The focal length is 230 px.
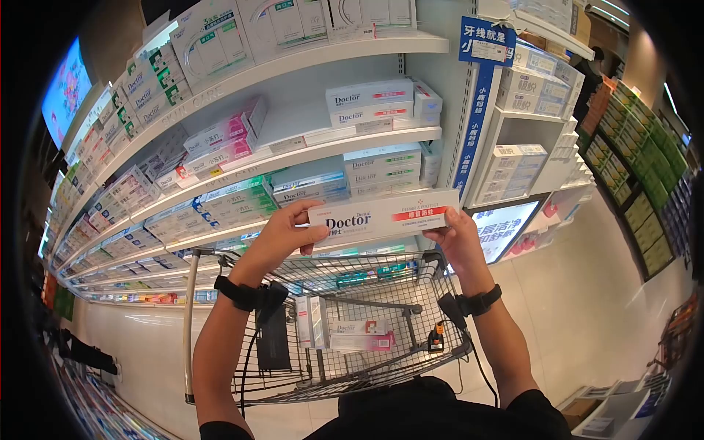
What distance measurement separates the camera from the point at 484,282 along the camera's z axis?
317 mm

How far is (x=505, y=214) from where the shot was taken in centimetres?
83.9

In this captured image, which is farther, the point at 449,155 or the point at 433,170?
the point at 433,170

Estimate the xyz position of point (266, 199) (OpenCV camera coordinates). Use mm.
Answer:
(-305, -90, 669)

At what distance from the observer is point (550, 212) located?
1.009 meters

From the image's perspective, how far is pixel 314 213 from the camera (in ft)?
1.019

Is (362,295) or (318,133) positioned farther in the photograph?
(362,295)

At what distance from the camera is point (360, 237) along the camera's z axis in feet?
1.073

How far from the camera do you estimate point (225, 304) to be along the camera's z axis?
9.93 inches

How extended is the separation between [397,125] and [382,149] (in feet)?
0.341

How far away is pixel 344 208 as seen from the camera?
314mm

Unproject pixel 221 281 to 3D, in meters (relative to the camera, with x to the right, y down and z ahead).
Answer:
(-0.197, 0.075, 0.262)

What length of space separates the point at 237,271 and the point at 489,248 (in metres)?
1.191

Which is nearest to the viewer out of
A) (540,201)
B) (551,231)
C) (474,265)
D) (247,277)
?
(247,277)

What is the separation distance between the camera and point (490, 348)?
0.307 m

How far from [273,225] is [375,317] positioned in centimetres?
72.8

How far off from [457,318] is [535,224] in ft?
3.607

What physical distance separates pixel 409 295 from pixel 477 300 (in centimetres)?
61.4

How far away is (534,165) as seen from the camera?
1.841ft

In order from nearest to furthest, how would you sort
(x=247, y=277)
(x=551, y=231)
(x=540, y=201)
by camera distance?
(x=247, y=277) < (x=540, y=201) < (x=551, y=231)

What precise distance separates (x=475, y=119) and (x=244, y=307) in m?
0.590

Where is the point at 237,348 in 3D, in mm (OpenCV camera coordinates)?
(-186, 177, 261)

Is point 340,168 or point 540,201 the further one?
point 540,201
